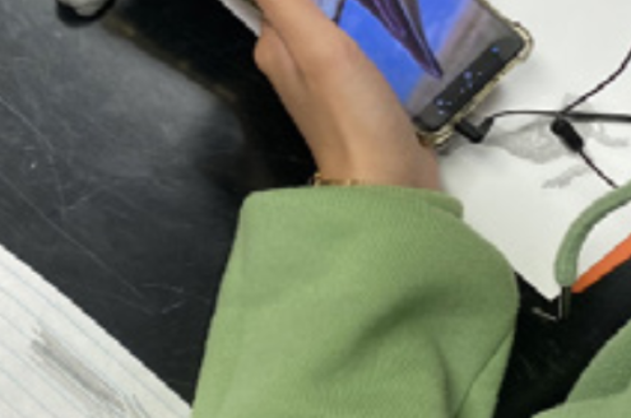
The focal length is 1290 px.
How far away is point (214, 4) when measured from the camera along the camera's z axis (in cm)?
67

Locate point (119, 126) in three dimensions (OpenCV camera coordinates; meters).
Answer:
(-0.10, -0.04, 0.64)

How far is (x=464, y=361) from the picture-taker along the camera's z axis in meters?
0.59

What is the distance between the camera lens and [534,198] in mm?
637

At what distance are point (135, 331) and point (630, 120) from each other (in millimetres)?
273

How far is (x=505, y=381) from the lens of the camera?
0.61m

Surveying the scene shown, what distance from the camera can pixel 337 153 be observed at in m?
0.62

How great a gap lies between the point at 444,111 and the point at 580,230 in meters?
0.10

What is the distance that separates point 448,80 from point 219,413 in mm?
212

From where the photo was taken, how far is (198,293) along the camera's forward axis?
60 cm

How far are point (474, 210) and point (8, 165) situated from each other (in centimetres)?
23

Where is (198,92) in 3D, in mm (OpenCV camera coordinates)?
(-59, -59, 652)

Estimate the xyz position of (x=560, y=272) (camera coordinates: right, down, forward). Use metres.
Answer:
(0.11, 0.03, 0.59)

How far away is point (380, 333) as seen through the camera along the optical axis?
569 millimetres

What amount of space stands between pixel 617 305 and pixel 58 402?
262 millimetres

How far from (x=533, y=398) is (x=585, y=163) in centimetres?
12

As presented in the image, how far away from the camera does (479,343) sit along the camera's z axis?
0.59 metres

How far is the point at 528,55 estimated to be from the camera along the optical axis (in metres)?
0.67
